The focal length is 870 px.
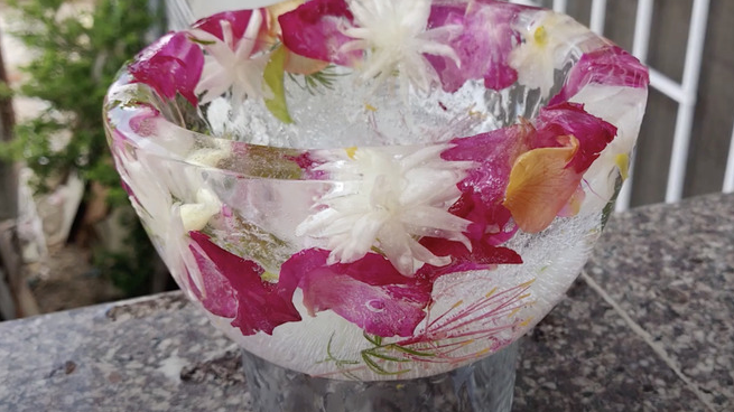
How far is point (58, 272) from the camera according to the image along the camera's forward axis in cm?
233

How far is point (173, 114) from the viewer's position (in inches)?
17.7

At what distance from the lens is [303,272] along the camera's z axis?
0.35m

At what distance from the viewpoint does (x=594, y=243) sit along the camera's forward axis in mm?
420

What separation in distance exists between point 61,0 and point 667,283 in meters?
1.75

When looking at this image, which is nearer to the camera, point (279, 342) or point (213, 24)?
point (279, 342)

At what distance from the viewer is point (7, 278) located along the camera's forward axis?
1649mm

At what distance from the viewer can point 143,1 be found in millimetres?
2058

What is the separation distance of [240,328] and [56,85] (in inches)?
66.4

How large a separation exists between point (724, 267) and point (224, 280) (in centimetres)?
41

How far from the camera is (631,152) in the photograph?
395 millimetres

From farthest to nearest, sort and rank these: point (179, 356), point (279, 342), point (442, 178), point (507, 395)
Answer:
point (179, 356) → point (507, 395) → point (279, 342) → point (442, 178)

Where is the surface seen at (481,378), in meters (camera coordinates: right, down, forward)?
(0.06, 0.09, 0.46)

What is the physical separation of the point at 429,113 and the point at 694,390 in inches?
9.2

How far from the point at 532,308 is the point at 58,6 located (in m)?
1.87

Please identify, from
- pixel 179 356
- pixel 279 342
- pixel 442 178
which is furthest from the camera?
pixel 179 356

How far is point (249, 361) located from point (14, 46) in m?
2.61

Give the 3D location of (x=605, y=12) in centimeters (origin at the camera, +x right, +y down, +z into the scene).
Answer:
(42, -34, 151)

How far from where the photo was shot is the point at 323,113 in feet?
1.79

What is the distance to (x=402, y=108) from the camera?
0.55 metres

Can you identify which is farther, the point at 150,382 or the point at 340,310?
the point at 150,382

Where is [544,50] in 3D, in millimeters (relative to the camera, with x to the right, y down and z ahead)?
(99, -87, 481)

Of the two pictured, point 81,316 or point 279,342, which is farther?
point 81,316
